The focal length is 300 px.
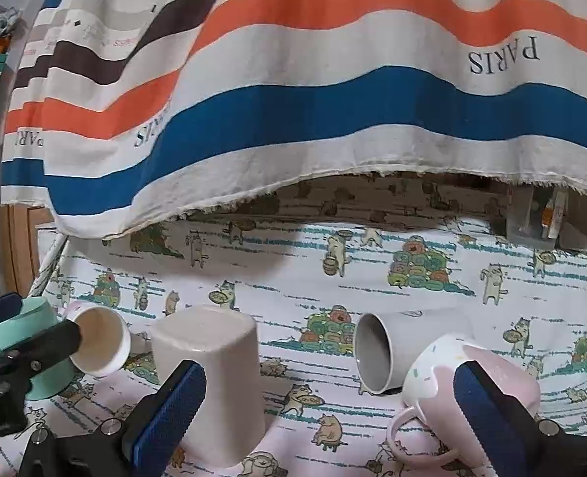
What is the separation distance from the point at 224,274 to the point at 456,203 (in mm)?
383

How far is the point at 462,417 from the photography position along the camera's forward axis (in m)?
0.152

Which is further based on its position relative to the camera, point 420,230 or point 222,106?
point 420,230

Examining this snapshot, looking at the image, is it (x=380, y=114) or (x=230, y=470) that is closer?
(x=230, y=470)

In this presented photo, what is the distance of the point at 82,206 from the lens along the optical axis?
1.282 ft

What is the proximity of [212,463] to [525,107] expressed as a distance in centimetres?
45.2

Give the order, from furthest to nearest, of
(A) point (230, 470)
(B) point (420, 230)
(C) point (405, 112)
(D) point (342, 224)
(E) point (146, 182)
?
(D) point (342, 224)
(B) point (420, 230)
(E) point (146, 182)
(C) point (405, 112)
(A) point (230, 470)

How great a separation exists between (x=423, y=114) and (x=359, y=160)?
82mm

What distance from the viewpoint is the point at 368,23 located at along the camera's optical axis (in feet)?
0.860

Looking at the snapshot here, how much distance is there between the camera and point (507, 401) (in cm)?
6.2

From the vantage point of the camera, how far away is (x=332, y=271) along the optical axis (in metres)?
0.358

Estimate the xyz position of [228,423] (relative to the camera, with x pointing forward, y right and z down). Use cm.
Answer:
(16.8, -4.7, 11.9)

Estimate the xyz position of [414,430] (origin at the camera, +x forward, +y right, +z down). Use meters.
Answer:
(0.202, 0.100, 0.162)

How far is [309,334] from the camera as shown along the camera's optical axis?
365 millimetres

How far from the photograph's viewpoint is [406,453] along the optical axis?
0.577 feet

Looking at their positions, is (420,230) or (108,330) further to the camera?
(420,230)

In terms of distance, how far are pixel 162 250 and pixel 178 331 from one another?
0.927 ft

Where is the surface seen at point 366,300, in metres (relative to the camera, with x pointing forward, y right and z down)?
(0.348, 0.088, 0.074)

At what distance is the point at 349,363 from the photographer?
0.321m

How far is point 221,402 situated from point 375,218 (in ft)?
1.045

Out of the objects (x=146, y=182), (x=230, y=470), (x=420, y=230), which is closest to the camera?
(x=230, y=470)

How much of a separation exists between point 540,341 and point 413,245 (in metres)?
0.218

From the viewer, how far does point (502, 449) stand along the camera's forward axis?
51mm
